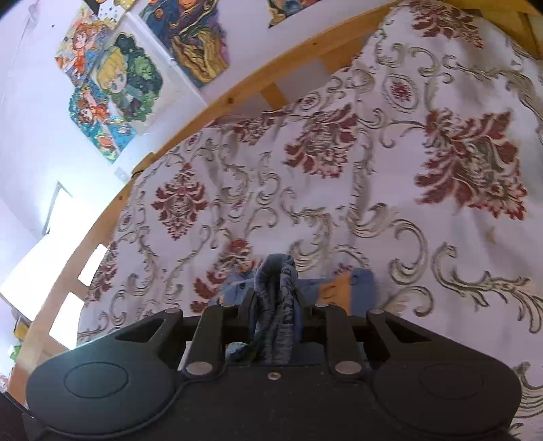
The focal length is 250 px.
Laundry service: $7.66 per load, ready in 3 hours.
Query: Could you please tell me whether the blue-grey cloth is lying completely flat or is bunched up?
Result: Bunched up
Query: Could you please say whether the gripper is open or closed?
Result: Closed on some fabric
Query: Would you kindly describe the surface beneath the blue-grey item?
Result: It is a white cover with a dark red and grey floral scroll pattern.
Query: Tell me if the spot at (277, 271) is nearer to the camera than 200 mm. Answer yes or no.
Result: Yes
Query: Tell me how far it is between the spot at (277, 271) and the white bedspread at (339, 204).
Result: 233 mm
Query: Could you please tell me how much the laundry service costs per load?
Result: $7.66
